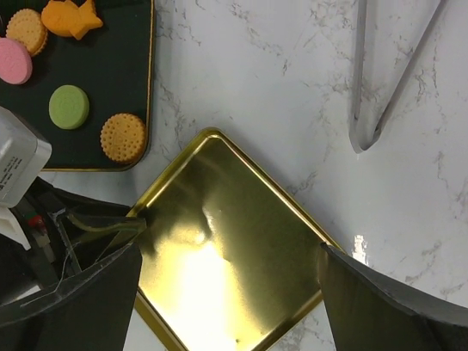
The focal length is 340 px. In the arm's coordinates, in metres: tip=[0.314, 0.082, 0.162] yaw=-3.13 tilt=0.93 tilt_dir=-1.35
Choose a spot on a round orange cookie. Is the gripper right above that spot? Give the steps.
Round orange cookie: pixel (25, 27)
Spot straight below the gripper: (276, 236)
Offset right in the image ≈ -0.254 m
Offset up in the image ≈ 0.217 m
Image right, in the arm's axes = (cos(yaw), sin(yaw)) = (cos(-3.13), sin(-3.13)) = (-1.000, -0.012)
Image up, in the arm's axes = (-sin(yaw), cos(yaw)) = (0.012, -1.000)
Move = offset right · image right + offset up · image up = -0.254 · (-1.000, -0.012) + 0.217 · (0.012, -1.000) = (0.257, -0.214) m
New position = tip + move = (0.314, 0.082) + (0.257, -0.214) = (0.571, -0.132) m
Length of the move = √(0.257² + (-0.214)²) = 0.334 m
Lined up (within 0.02 m)? 0.334 ≥ 0.02, so no
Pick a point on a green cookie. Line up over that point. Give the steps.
Green cookie: pixel (70, 103)
Spot straight below the gripper: (276, 236)
Offset right in the image ≈ -0.202 m
Offset up in the image ≈ 0.133 m
Image right, in the arm's axes = (cos(yaw), sin(yaw)) = (cos(-3.13), sin(-3.13)) = (-1.000, -0.012)
Image up, in the arm's axes = (-sin(yaw), cos(yaw)) = (0.012, -1.000)
Move = offset right · image right + offset up · image up = -0.202 · (-1.000, -0.012) + 0.133 · (0.012, -1.000) = (0.204, -0.131) m
New position = tip + move = (0.314, 0.082) + (0.204, -0.131) = (0.518, -0.049) m
Length of the move = √(0.204² + (-0.131)²) = 0.242 m
Lined up before the move (within 0.02 m)? 0.242 ≥ 0.02, so no
